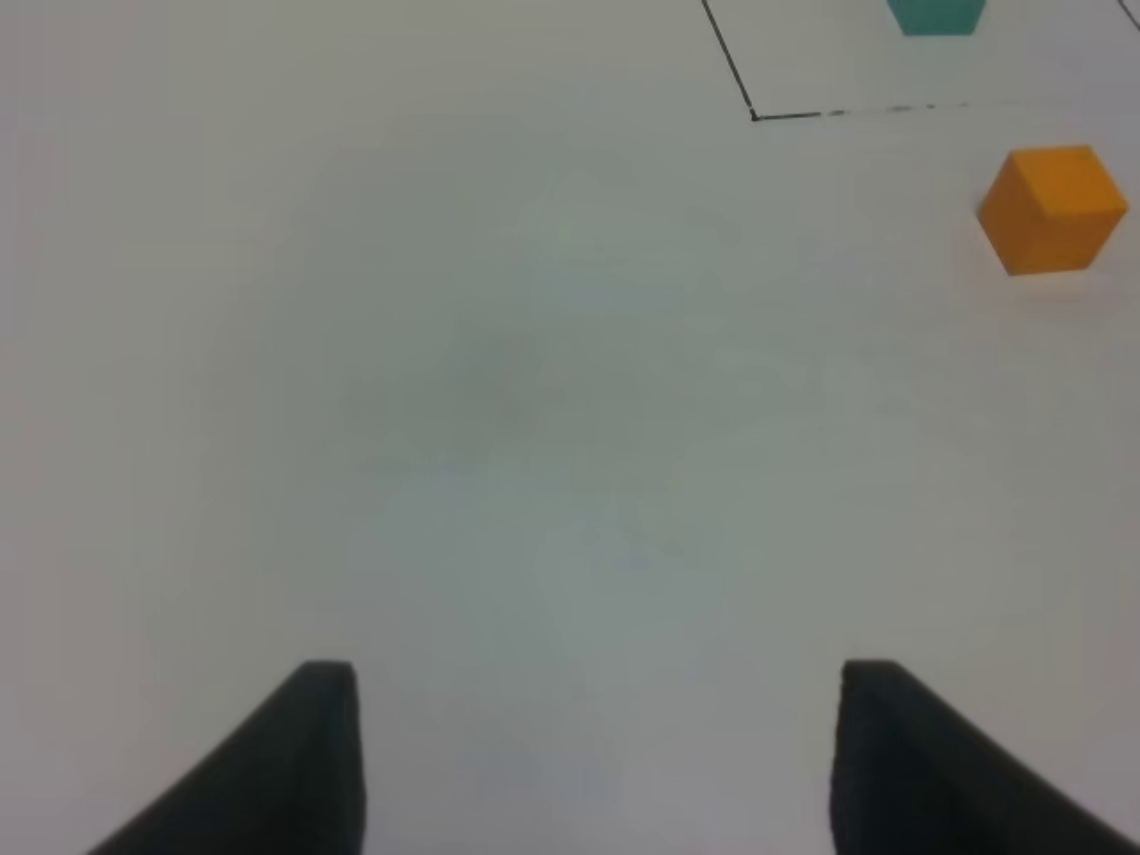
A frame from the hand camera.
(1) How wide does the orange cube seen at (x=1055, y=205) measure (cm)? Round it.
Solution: 6 cm or so.
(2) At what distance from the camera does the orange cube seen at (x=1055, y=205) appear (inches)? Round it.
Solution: Somewhere near 18 in.
